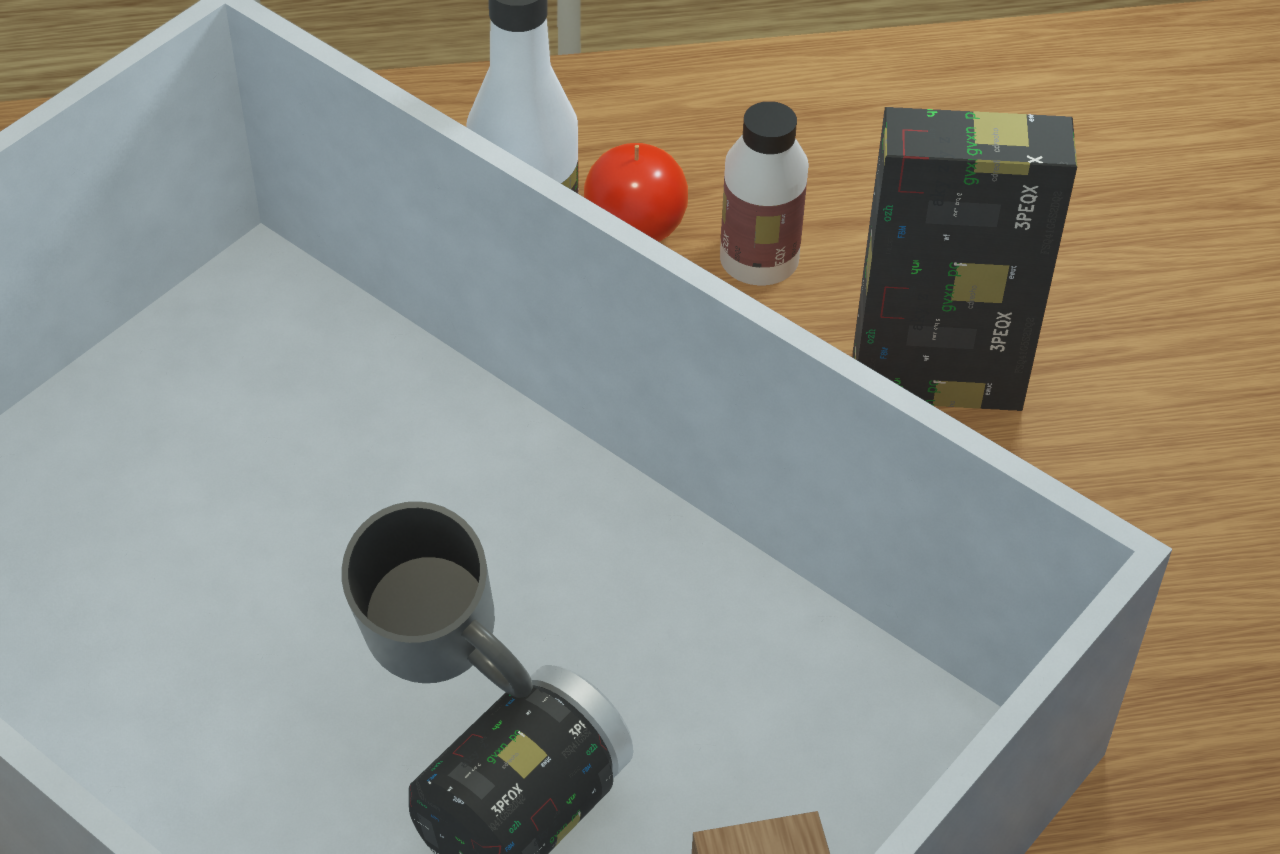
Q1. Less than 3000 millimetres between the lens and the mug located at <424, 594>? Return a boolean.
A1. true

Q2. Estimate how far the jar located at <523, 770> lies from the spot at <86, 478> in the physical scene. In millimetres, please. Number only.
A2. 339

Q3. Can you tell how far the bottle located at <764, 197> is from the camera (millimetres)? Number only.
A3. 1254

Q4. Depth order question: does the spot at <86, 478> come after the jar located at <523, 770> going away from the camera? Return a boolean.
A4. true

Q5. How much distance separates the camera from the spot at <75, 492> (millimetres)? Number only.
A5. 1197

